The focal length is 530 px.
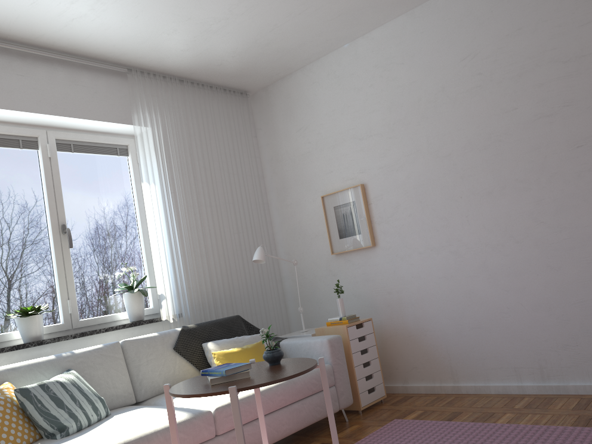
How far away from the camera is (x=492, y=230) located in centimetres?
371

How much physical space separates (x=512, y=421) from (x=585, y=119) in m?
1.90

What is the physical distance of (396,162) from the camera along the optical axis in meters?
4.20

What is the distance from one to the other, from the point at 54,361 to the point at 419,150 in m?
2.89

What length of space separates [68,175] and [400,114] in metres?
2.57

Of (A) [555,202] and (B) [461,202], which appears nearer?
(A) [555,202]

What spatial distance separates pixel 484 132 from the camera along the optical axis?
12.2 ft

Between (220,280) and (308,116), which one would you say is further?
(308,116)

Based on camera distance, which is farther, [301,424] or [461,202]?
[461,202]

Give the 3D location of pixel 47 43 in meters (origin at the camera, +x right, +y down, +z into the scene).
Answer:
(-1.70, -1.22, 3.64)

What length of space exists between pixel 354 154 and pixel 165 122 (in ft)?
5.18

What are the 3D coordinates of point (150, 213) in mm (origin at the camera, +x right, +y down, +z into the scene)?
(-1114, -61, 4048)

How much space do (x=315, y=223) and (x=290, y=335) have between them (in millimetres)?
1049

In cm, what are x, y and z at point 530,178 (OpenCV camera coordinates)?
(157, -29, 353)

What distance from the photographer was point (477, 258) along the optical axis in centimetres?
379

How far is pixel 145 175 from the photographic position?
4.09 meters

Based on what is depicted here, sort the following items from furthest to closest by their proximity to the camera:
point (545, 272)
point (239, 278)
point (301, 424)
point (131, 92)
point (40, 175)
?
point (239, 278) → point (131, 92) → point (40, 175) → point (545, 272) → point (301, 424)

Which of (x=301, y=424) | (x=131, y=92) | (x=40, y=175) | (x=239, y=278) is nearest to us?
(x=301, y=424)

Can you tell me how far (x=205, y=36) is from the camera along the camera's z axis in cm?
393

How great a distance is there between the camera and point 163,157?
4.21 metres

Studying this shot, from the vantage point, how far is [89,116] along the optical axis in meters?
3.91

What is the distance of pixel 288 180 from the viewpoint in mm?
4953

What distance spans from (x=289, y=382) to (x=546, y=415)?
1525 millimetres
